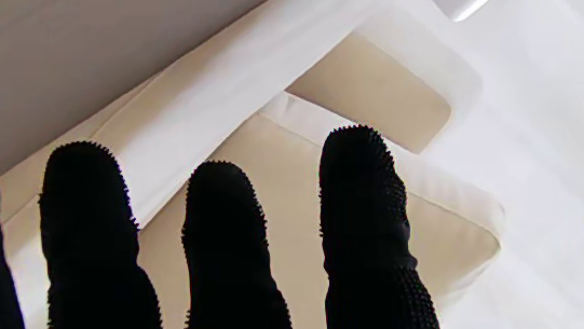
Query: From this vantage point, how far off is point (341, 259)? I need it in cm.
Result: 11.0 cm.
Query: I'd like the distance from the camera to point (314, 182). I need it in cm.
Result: 46.5 cm.
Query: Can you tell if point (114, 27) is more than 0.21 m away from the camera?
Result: Yes.
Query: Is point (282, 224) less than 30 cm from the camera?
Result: No.
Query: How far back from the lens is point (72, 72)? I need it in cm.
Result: 36.6 cm.
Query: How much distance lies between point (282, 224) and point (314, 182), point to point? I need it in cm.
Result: 4.5 cm.
